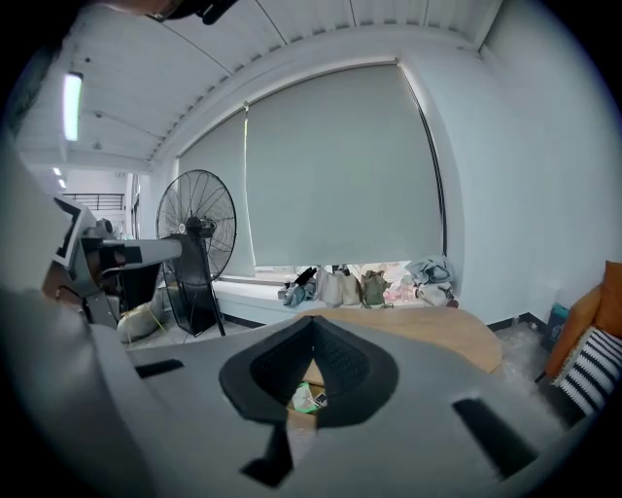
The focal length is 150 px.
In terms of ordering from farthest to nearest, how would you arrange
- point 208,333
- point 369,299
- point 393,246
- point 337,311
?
point 208,333 > point 393,246 > point 369,299 > point 337,311

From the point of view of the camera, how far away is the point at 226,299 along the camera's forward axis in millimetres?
1417

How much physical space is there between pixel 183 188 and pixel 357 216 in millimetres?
1328

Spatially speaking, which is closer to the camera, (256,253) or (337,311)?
(337,311)

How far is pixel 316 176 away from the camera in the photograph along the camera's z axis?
1188mm

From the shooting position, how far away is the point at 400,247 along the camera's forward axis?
3.512 ft

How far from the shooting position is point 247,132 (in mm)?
1337

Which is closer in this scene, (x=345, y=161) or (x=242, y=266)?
(x=345, y=161)

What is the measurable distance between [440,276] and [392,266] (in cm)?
47.4

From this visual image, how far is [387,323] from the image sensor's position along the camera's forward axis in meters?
0.631

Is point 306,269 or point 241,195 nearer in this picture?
point 306,269

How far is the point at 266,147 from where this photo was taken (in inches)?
50.61

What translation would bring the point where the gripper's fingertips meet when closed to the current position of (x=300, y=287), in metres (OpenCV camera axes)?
(-0.103, 0.301, 1.050)

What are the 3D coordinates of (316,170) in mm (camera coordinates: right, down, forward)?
(18, -636, 1181)

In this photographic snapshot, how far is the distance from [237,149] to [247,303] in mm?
1721

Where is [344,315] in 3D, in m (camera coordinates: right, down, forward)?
(0.171, 0.404, 0.766)

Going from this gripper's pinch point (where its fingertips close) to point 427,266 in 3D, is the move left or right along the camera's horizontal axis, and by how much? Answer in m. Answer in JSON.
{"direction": "right", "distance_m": 0.779}

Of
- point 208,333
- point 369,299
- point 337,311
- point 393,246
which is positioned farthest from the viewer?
point 208,333

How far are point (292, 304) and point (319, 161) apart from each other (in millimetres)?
1210

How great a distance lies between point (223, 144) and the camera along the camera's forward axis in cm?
147.2

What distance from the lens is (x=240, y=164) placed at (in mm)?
1414

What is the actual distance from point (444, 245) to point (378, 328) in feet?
3.004

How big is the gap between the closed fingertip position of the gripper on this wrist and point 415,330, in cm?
71.9

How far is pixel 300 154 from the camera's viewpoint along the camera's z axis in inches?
47.22

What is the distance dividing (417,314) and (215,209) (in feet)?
4.624

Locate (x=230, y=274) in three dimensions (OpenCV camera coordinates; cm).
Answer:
(-101.6, 37.3, 161.1)

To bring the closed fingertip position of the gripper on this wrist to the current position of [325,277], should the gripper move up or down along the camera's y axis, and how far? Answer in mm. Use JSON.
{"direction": "down", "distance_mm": 200}
